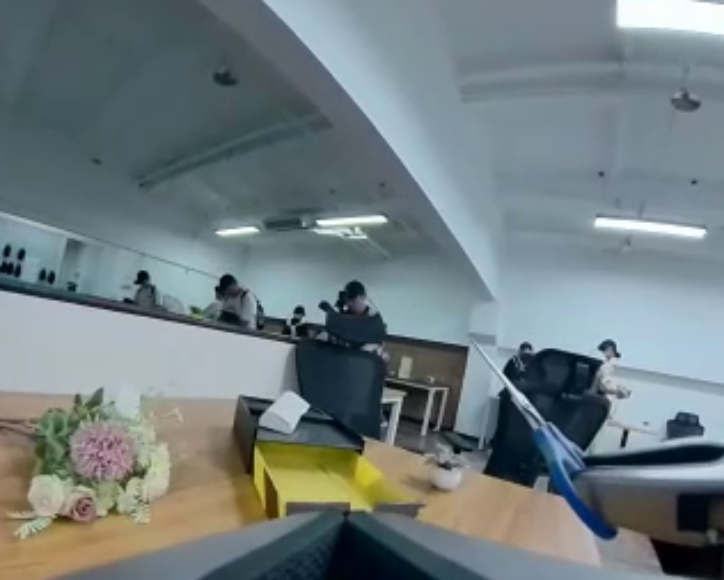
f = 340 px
Along the viewing axis, pixel (434, 225) lies beyond pixel (551, 544) by 2.48 m.
Along the optical axis, pixel (386, 230) is offset behind pixel (72, 418) by 5.24 m.
Pixel (221, 76) has a depth from the camera of 2.38 m.
Pixel (145, 253) lies at roughly 5.05 m from the camera.
The camera is separated from pixel (610, 487) by 0.14 m.
Between pixel (551, 544) and pixel (610, 487), the distance is 0.43 m.
